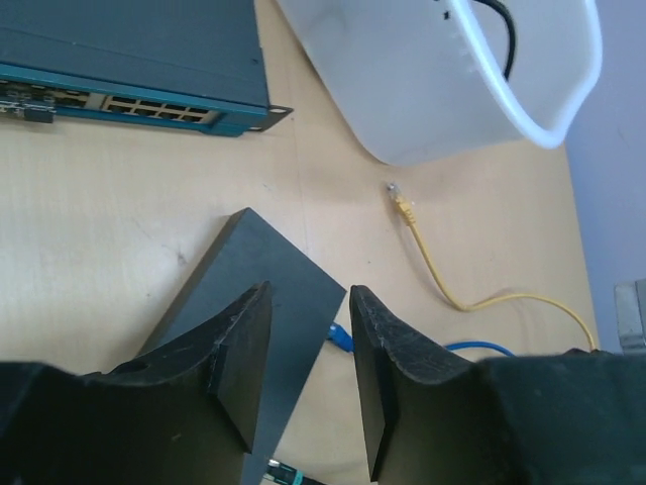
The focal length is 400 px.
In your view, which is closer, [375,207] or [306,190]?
[306,190]

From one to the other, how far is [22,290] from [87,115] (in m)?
0.100

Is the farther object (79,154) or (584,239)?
(584,239)

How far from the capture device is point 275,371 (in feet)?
0.818

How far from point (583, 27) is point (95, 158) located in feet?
1.472

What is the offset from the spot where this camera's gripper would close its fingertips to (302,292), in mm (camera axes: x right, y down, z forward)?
(-10, 14, 122)

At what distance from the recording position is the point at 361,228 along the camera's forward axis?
1.144 feet

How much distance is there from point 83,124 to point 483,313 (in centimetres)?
42.1

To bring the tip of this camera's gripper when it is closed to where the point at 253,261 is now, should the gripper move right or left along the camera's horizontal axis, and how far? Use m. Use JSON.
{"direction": "left", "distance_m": 0.040}

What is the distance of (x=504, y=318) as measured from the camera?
479 millimetres

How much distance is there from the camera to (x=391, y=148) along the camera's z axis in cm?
33.8

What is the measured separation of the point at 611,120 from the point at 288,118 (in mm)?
631

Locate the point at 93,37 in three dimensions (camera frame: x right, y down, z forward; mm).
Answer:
(-114, -103, 191)

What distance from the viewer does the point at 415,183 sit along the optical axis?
40.7cm

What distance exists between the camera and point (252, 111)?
0.244m

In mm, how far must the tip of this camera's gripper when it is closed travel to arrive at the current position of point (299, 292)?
121

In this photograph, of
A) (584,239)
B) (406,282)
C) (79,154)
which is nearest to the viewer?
(79,154)

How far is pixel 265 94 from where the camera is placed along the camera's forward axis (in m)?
0.251

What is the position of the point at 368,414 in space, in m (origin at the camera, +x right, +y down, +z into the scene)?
(0.010, 0.040, 0.094)

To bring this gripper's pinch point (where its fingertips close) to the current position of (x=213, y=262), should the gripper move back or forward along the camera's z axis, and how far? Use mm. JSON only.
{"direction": "forward", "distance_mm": 85}

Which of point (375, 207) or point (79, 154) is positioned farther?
point (375, 207)

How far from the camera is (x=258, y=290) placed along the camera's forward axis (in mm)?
135

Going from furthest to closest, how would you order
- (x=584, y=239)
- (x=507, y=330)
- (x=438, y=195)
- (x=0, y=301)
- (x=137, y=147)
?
(x=584, y=239) → (x=507, y=330) → (x=438, y=195) → (x=137, y=147) → (x=0, y=301)

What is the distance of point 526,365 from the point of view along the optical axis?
1.33 inches

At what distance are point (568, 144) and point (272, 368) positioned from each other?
71.4 centimetres

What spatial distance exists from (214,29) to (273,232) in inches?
5.02

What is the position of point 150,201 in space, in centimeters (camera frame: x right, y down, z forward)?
(-10.7, -2.8, 24.0)
